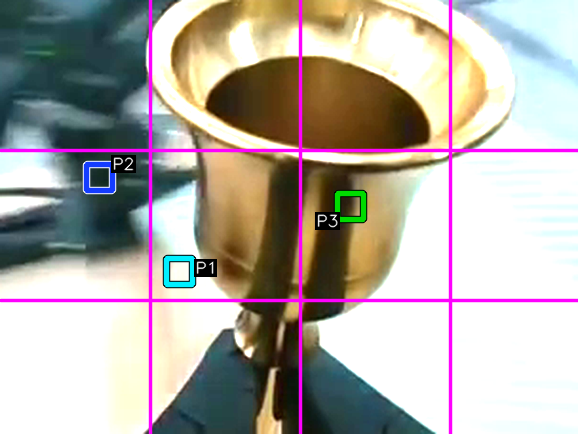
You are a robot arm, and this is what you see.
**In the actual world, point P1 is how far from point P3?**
About 51.5 centimetres.

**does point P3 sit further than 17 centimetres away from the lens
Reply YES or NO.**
NO.

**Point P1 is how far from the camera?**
About 57.3 centimetres.

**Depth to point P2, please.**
About 56.7 centimetres.

